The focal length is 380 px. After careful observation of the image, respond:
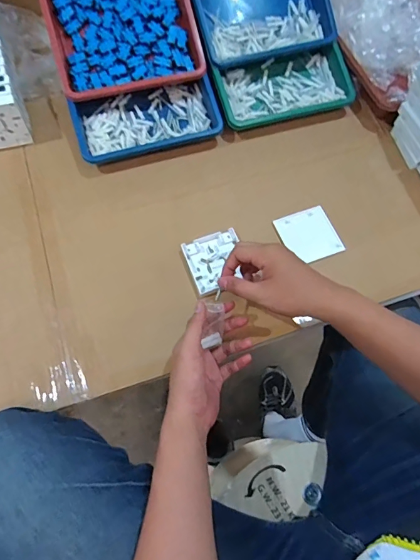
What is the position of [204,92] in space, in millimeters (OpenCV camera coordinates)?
(-9, -322, 649)

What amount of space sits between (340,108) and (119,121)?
39.7 centimetres

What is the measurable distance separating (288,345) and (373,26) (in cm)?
81.9

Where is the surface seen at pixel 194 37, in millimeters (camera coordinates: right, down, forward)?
(-27, -402, 628)

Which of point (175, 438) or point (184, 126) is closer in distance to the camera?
point (175, 438)

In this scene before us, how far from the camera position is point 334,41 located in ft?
2.208

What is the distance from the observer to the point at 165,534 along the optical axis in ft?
1.107

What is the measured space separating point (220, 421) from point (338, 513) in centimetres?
71.4

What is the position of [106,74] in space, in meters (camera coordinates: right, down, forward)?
(-0.171, -0.341, 0.627)

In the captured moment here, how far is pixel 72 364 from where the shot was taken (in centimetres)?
51.3

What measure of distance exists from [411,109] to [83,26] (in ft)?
1.811

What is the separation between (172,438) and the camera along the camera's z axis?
1.307 ft

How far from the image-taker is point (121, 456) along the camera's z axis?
1.459ft

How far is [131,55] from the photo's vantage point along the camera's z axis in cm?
63.1

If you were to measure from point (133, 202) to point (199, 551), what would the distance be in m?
0.483

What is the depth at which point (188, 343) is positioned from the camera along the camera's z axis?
1.430 feet

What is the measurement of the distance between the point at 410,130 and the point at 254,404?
847 millimetres

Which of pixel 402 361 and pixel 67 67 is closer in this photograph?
pixel 402 361

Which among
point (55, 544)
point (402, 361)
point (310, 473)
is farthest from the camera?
point (310, 473)

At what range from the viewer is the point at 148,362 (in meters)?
0.547

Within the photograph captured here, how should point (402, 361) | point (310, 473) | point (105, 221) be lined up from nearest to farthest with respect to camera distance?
point (402, 361) < point (310, 473) < point (105, 221)

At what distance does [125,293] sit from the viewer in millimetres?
594

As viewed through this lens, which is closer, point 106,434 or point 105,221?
point 105,221
